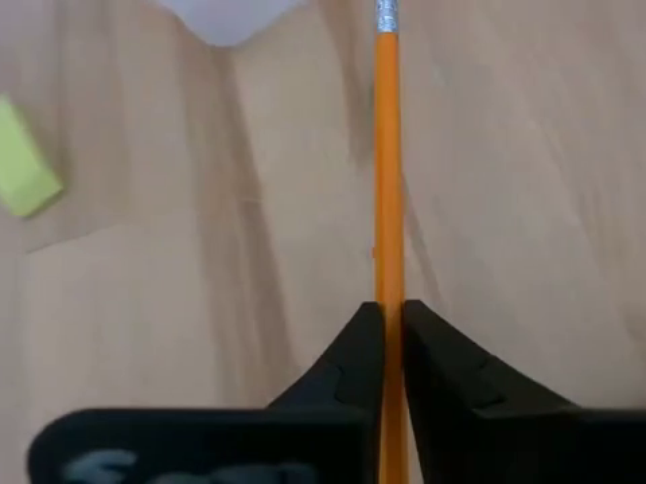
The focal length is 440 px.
The spot at pixel [70, 133] — depth?
6.8 inches.
The spot at pixel [368, 135] — depth?
5.7 inches.
The spot at pixel [424, 116] — depth?
5.6 inches.
The spot at pixel [187, 82] — depth?
6.5 inches.
